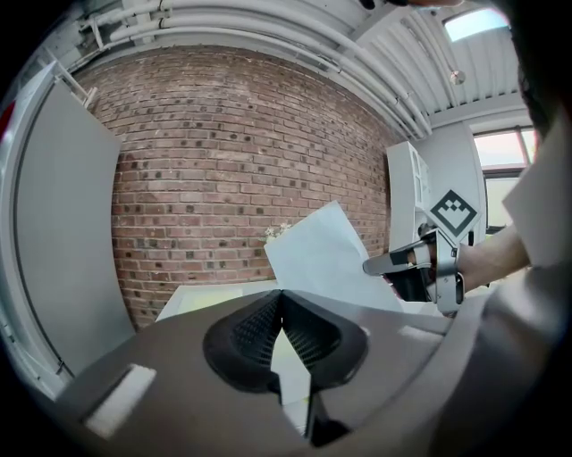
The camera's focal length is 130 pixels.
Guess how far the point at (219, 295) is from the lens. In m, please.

0.499

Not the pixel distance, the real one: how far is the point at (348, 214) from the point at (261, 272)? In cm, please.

77.7

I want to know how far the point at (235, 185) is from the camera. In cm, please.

67.5

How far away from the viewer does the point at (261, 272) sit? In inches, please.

29.8

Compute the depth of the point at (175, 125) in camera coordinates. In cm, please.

51.2

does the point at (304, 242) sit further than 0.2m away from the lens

yep

